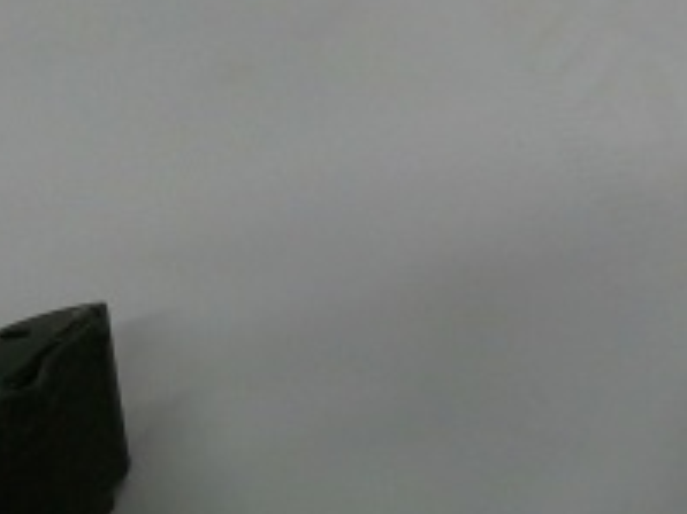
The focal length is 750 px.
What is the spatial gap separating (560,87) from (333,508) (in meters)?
0.082

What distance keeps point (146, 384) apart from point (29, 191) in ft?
0.138

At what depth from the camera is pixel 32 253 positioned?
126 mm

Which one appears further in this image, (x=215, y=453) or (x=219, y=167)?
(x=219, y=167)

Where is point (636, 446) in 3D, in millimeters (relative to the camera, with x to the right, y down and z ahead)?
(41, 27, 101)

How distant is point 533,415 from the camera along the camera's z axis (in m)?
0.105

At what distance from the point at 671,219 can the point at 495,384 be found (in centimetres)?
4.1

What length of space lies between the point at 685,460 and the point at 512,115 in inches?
2.52

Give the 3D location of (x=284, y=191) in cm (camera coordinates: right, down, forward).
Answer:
(-0.9, -1.1, 12.7)

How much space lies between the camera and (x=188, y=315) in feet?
0.386

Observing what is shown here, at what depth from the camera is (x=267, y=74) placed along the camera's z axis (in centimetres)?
13.9

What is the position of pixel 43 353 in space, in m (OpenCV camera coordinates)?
(-0.030, 0.010, 0.078)

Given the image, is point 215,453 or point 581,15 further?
point 581,15

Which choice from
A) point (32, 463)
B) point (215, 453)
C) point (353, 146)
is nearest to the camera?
point (32, 463)

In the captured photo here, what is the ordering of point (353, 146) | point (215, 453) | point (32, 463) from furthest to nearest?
1. point (353, 146)
2. point (215, 453)
3. point (32, 463)

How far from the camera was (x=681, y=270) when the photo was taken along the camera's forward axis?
0.372 ft

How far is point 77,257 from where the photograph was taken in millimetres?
124

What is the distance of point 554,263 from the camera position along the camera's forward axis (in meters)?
0.116

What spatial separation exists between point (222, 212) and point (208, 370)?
2.7 cm

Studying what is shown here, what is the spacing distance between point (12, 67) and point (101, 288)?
0.170 ft

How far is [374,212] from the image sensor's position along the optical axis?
0.123 metres

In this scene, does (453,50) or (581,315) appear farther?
(453,50)

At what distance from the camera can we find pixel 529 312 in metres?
0.112
